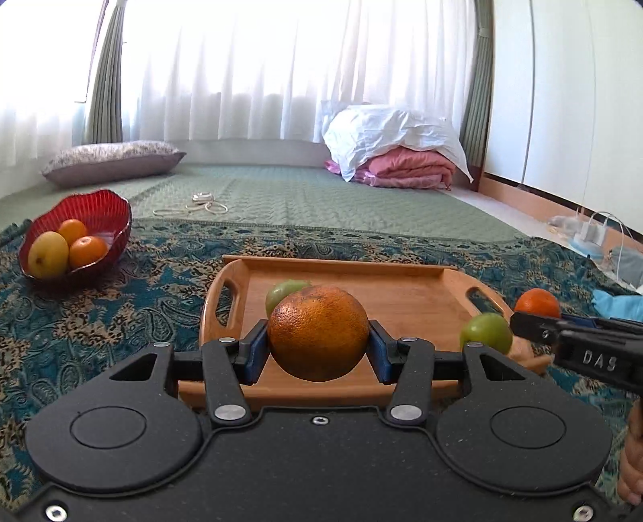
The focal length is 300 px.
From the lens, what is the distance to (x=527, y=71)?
3.512 feet

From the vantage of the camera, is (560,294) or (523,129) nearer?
(560,294)

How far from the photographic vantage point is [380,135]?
1.320m

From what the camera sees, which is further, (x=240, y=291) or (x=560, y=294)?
(x=560, y=294)

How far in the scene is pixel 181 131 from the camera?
145.4 centimetres

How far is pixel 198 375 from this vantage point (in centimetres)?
9.1

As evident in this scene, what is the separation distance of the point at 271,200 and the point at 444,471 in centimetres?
89.7

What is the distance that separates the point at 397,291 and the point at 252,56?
1.537 m

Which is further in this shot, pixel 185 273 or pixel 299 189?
pixel 299 189

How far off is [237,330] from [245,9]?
173.0 centimetres

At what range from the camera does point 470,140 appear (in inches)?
63.86

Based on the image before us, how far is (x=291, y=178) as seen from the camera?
1326 mm

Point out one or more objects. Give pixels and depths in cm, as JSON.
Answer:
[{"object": "patterned teal cloth", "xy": [120, 321], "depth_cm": 27.9}]

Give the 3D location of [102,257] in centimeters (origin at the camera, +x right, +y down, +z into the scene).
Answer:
(-29.5, 0.6, 33.0)

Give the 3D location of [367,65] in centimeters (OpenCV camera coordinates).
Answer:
(27.4, -107.9, 147.2)

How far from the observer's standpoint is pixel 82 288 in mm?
324

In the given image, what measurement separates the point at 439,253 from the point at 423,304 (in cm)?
23.1

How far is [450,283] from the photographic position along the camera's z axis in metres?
0.443
